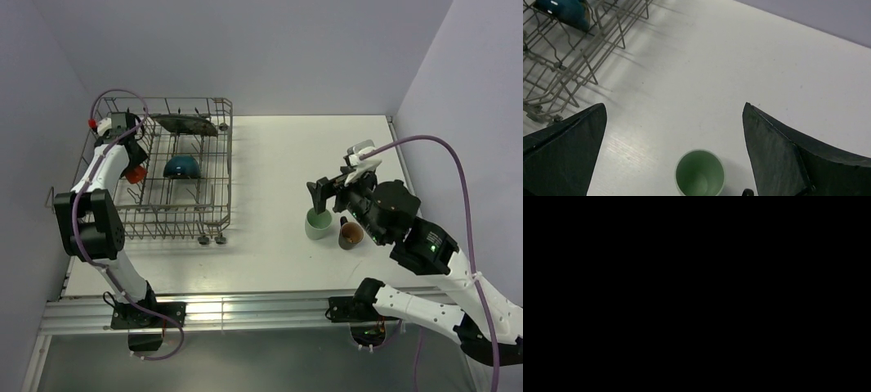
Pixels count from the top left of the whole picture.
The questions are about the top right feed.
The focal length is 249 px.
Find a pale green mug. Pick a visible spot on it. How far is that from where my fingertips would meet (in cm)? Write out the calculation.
Where the fingertips would meet: pixel (672, 110), depth ≈ 14.9 cm
Pale green mug: pixel (700, 176), depth ≈ 46.7 cm
Ahead = object depth − fingertip depth = 46.7 − 14.9 = 31.8 cm
Right of the fingertips ≈ 4.1 cm
Down from the fingertips ≈ 16.3 cm
Distance = √(ahead² + right² + down²) = √(31.8² + 4.1² + 16.3²) = 36.0 cm
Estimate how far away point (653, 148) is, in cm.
50.1
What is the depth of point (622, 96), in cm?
55.9
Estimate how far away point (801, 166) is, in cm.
7.5
